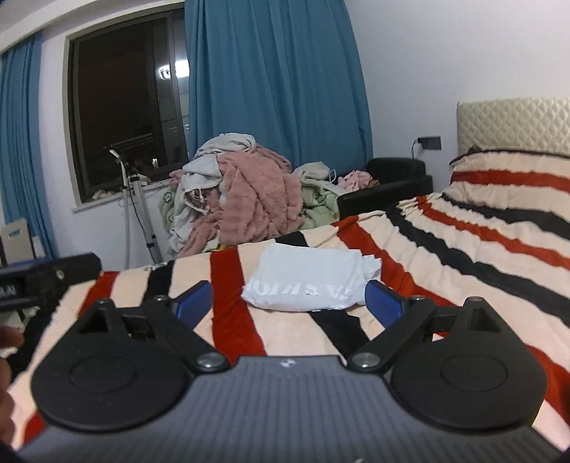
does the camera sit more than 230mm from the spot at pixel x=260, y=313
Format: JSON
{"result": true}
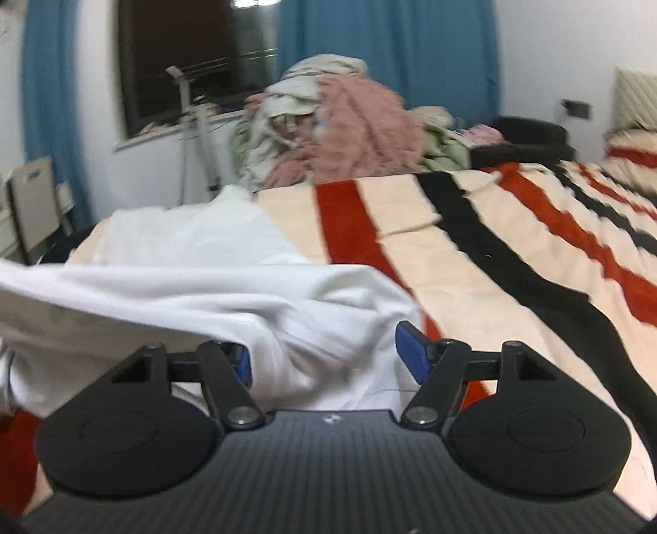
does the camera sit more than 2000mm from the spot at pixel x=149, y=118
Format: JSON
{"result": false}
